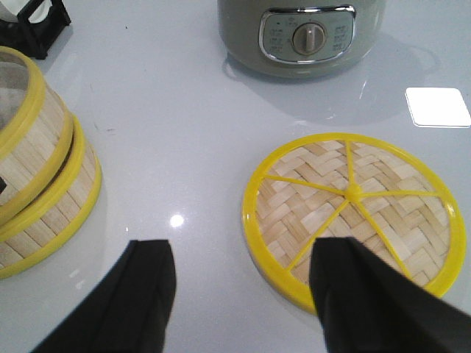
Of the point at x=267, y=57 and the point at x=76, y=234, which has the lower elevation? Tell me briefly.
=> The point at x=76, y=234 is lower.
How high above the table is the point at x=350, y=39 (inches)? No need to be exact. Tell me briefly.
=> It's 3 inches up.
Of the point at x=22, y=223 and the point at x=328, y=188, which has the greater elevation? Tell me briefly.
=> The point at x=22, y=223 is higher.
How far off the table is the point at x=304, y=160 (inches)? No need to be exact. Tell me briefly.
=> It's 1 inch up.
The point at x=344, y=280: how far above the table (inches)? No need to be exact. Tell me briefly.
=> Its height is 10 inches.
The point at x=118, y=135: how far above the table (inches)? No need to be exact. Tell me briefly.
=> It's 0 inches up.
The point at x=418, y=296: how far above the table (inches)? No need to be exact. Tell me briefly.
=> Its height is 11 inches.
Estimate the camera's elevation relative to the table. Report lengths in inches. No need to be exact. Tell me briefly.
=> The camera is at 14 inches.
